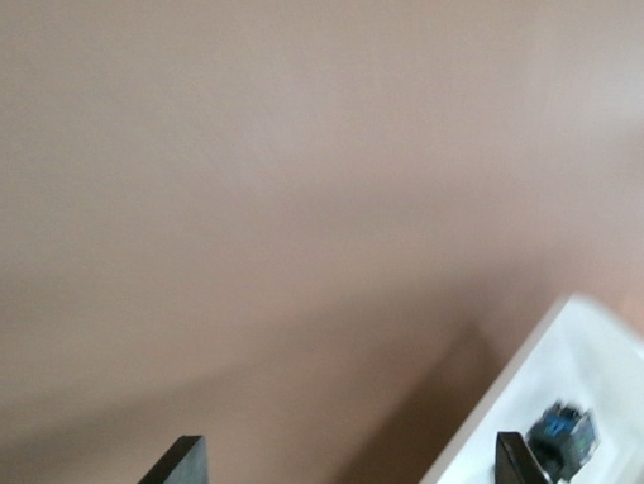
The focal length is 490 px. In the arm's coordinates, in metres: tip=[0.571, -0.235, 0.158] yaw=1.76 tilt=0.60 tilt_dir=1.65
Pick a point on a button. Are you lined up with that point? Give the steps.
Button: pixel (561, 436)
Where the gripper would land if it went straight down: (210, 324)
Gap right in the picture ≈ 0.243 m
Gap up in the picture ≈ -0.117 m
Picture right, in the arm's axes = (cos(yaw), sin(yaw)) = (cos(1.76), sin(1.76)) = (-0.188, 0.982)
Picture up, in the arm's axes = (-sin(yaw), cos(yaw)) = (-0.982, -0.188)
Move = gap right · picture right + gap up · picture up = 0.243 · (-0.188, 0.982) + (-0.117) · (-0.982, -0.188) = (0.069, 0.261) m
Target = tip + move = (0.571, -0.235) + (0.069, 0.261) = (0.640, 0.026) m
Distance to move = √(0.069² + 0.261²) = 0.270 m
Lined up (within 0.02 m)? 0.270 ≥ 0.02, so no
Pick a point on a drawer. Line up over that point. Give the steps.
Drawer: pixel (596, 355)
Where the gripper would land if it went straight down: (210, 324)
Gap right in the picture ≈ 0.301 m
Gap up in the picture ≈ -0.065 m
Picture right, in the arm's axes = (cos(yaw), sin(yaw)) = (cos(1.76), sin(1.76)) = (-0.188, 0.982)
Picture up, in the arm's axes = (-sin(yaw), cos(yaw)) = (-0.982, -0.188)
Move = gap right · picture right + gap up · picture up = 0.301 · (-0.188, 0.982) + (-0.065) · (-0.982, -0.188) = (0.007, 0.308) m
Target = tip + move = (0.571, -0.235) + (0.007, 0.308) = (0.578, 0.073) m
Distance to move = √(0.007² + 0.308²) = 0.308 m
Lined up to begin with (within 0.02 m)? 0.308 ≥ 0.02, so no
